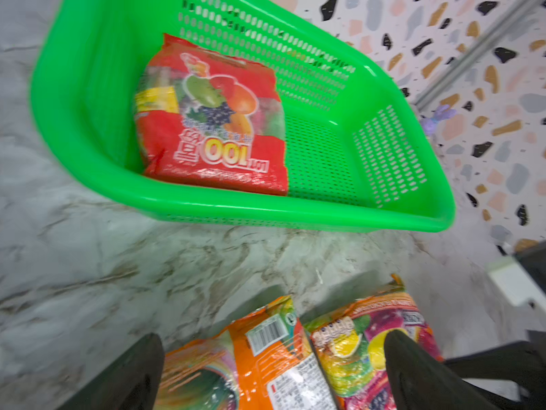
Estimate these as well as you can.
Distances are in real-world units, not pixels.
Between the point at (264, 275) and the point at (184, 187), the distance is 5.2 in.
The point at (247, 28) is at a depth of 10.7 in.
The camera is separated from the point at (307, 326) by 8.6 in.
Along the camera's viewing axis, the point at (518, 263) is 6.8 in out.
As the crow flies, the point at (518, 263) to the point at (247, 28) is 13.1 in.
